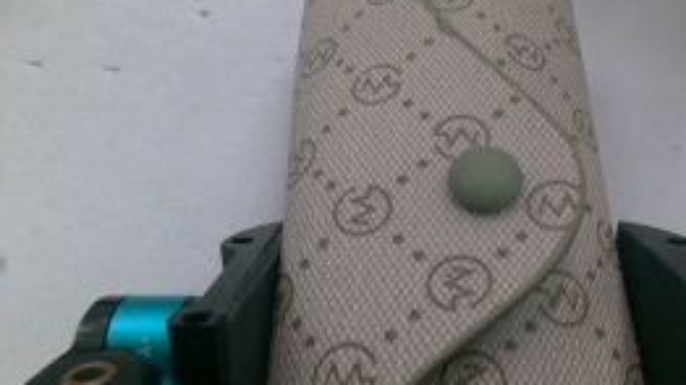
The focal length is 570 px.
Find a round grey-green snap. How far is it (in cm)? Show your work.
Position in the image: (483, 182)
Edge pixels: (449, 180), (522, 180)
Apparent size = 522 - 449 = 73 px
Actual size: about 1.0 cm
Depth = focal length * actual size / apparent size = 570 * 1.0 / 73 = 7.8 cm
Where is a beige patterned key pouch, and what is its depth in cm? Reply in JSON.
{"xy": [438, 244], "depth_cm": 7.9}
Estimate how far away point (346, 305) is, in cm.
7.8
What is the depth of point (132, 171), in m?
0.125
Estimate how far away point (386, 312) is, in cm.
7.7
